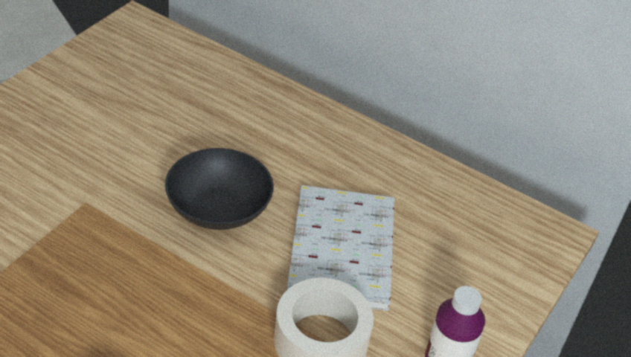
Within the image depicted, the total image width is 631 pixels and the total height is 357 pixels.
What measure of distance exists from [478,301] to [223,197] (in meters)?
0.392

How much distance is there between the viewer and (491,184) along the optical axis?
4.474ft

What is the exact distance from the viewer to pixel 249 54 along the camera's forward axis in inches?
65.76

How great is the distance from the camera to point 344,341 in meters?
1.080

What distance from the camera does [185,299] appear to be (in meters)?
1.160

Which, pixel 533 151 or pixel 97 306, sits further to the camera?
pixel 533 151

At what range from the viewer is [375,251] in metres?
1.231

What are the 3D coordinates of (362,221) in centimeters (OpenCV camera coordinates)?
(6.1, 5.6, 126.7)

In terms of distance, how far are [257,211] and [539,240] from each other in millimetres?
378

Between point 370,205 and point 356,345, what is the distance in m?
0.261

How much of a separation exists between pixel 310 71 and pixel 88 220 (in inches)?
20.55

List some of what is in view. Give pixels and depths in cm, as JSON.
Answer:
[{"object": "bowl", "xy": [219, 188], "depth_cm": 129.7}]

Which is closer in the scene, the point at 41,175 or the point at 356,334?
the point at 356,334

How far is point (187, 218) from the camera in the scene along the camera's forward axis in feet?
3.967

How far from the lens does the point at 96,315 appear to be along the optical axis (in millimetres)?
1130

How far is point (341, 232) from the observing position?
1.249m

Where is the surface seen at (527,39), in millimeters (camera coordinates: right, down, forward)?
(292, -191, 1342)

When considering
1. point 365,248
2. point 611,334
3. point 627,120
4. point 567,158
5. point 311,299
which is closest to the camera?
point 311,299
